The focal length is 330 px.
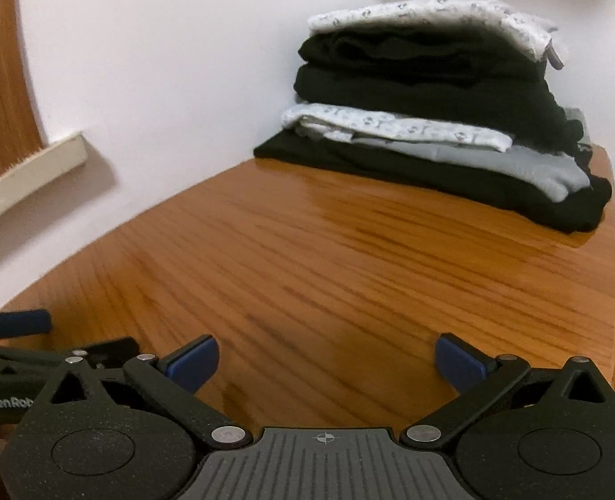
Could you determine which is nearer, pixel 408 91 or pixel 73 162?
pixel 73 162

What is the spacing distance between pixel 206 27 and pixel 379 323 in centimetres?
35.5

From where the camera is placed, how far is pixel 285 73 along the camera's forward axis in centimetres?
40.1

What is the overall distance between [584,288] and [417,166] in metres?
0.19

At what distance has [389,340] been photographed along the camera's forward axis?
0.16 m

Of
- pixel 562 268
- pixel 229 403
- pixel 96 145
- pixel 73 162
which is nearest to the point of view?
pixel 229 403

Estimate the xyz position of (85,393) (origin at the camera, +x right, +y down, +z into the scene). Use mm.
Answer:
(-55, 34, 62)

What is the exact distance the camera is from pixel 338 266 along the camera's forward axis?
21.2cm

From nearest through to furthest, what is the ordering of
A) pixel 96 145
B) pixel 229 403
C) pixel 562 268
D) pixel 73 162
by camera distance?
pixel 229 403
pixel 562 268
pixel 73 162
pixel 96 145

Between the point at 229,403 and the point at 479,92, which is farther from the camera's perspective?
the point at 479,92

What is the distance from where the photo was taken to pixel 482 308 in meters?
0.16

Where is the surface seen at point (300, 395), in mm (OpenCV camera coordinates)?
(-4, 66, 140)

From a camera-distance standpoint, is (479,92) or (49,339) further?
(479,92)

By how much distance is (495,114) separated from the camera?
0.25 meters

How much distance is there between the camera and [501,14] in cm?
19.3

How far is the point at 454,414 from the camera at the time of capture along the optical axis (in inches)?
2.32

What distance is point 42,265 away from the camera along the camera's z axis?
258 millimetres

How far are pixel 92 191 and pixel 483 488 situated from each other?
361 mm

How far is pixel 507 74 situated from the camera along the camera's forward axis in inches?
8.95

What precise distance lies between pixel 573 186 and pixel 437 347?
0.668 feet

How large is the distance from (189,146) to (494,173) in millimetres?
314

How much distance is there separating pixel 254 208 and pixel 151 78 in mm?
183

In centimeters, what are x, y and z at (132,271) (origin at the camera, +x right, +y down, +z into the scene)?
(-14.3, 1.6, 24.5)
